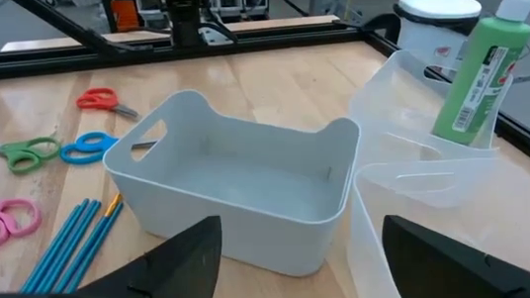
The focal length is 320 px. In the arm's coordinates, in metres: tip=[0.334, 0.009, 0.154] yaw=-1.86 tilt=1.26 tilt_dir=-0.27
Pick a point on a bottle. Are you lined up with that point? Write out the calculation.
Bottle: pixel (500, 36)
Where the gripper would land, going straight down: below the picture
Offset right in the picture ≈ 0.216 m
Offset up in the picture ≈ 0.262 m
Picture right, in the arm's axes = (cos(yaw), sin(yaw)) = (cos(-1.86), sin(-1.86)) = (-0.285, -0.958)
Picture up, in the arm's axes = (-sin(yaw), cos(yaw)) = (0.958, -0.285)
Move = offset right · picture right + offset up · picture up = 0.216 · (-0.285, -0.958) + 0.262 · (0.958, -0.285) = (0.189, -0.282) m
New position = tip + move = (0.334, 0.009) + (0.189, -0.282) = (0.523, -0.273) m
Distance to move = √(0.189² + (-0.282)²) = 0.339 m
Lined up (within 0.02 m)? 0.339 ≥ 0.02, so no
